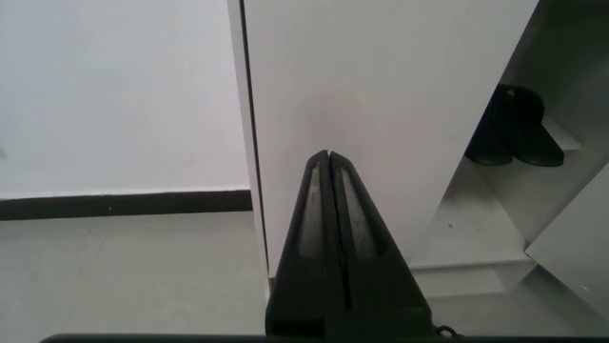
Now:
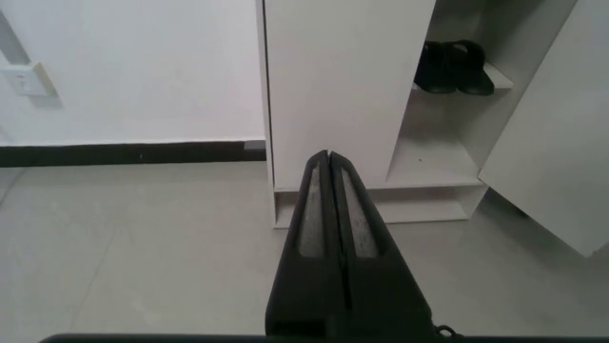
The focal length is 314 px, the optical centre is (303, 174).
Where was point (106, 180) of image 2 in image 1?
[65, 239]
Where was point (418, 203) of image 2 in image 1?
[445, 274]
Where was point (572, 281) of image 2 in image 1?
out of view
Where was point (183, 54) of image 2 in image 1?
[150, 96]
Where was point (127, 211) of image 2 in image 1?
[87, 283]
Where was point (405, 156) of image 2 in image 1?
[431, 221]
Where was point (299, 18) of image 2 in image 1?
[294, 86]
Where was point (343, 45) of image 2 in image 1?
[361, 119]
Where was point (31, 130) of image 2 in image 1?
out of view
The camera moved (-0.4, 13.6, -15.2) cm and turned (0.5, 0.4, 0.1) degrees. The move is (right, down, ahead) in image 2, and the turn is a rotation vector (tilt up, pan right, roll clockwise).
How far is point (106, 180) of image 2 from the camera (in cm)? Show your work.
In image 1: (65, 239)
Lens distortion: small
With the camera's turn undone = (65, 239) rotated by (-0.5, -0.4, -0.1) degrees = (61, 243)
Shift in y = 243 - 180 = 63 px
Pixels from centre = 243 - 174 = 69 px
Depth = (focal length · move down - pixels from centre · move ahead) / shift = (314 · 13.6 - 69 · (-15.2)) / 63 = (4270.4 - (-1048.8)) / 63 = 5319.2 / 63 = 84.4 cm
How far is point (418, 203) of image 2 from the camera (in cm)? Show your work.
In image 1: (445, 274)
Lens distortion: small
With the camera's turn undone = (445, 274) rotated by (-0.5, -0.4, -0.1) degrees = (443, 276)
Shift in y = 276 - 203 = 73 px
Pixels from centre = 276 - 174 = 102 px
Depth = (focal length · move down - pixels from centre · move ahead) / shift = (314 · 13.6 - 102 · (-15.2)) / 73 = (4270.4 - (-1550.4)) / 73 = 5820.8 / 73 = 79.7 cm
